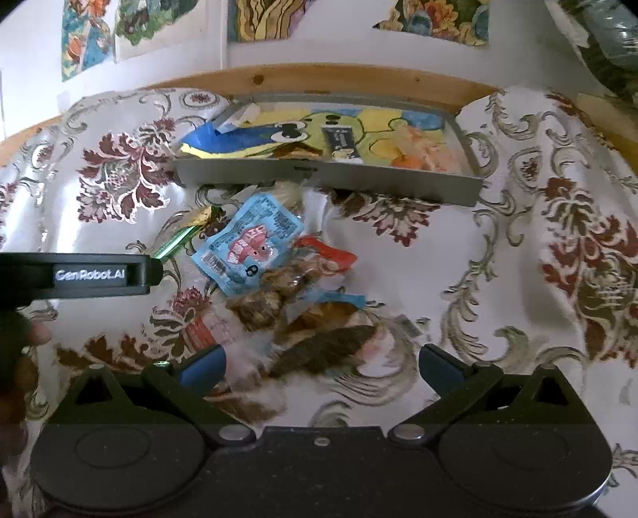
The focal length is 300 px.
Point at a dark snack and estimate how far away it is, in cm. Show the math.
Position in the image: (326, 349)
Endpoints: (314, 334), (330, 367)
Size in pixels = sqrt((330 - 314)**2 + (367 - 334)**2) = 37 px
Physical size ~ 2.5 cm
Depth = focal length * physical size / size in pixels = 300 * 2.5 / 37 = 20.3 cm
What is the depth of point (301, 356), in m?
0.189
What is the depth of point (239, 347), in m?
0.201
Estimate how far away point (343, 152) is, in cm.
33.3
